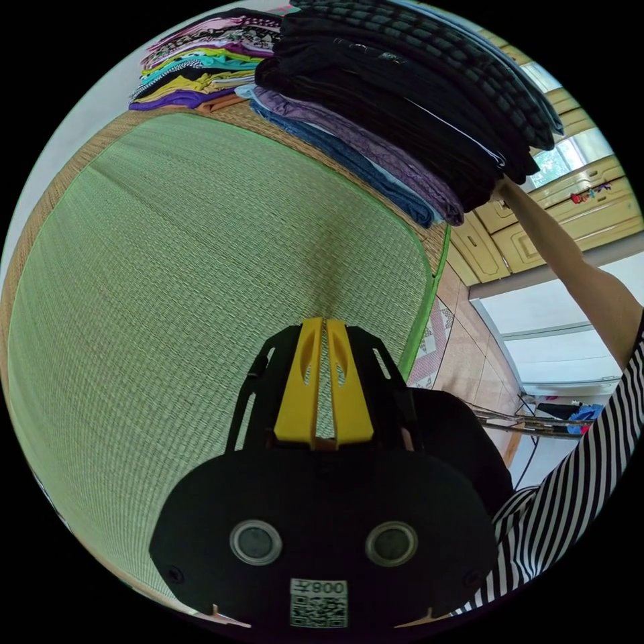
Need depth of the mat at pixel (168, 282) from the camera. Round it. Answer in a sentence.
The mat at pixel (168, 282) is at a depth of 21 cm.
Say which is nearer to the lens: the spot at (370, 306) or the spot at (193, 333). Answer in a sentence.
Comparing how far the spot at (370, 306) and the spot at (193, 333) are from the camera, the nearer is the spot at (193, 333).
From the camera, how far is the spot at (208, 401)? Round it. Answer in a sentence.
The spot at (208, 401) appears at a camera distance of 21 cm.
Tell me the distance from the viewpoint to the spot at (189, 426). Round it. Answer in a sentence.
The camera sees the spot at (189, 426) at a depth of 20 cm.
Can you tell how much farther the camera is from the spot at (453, 354) than from the spot at (291, 209)? Round it. Answer in a sentence.
The spot at (453, 354) sits deeper in the scene than the spot at (291, 209), by 126 cm.
What's the z-distance of the spot at (404, 329) from the camera? Round it. Answer in a sentence.
The spot at (404, 329) sits 33 cm from the camera.
Can you measure the mat at pixel (168, 282) to the spot at (189, 426)? Round it. Answer in a sentence.
Measured in 3D, the distance from the mat at pixel (168, 282) to the spot at (189, 426) is 20 cm.
Quick check: how far is the spot at (404, 329) from the spot at (208, 401)? Round it. Answer in a sentence.
The distance from the spot at (404, 329) to the spot at (208, 401) is 33 cm.
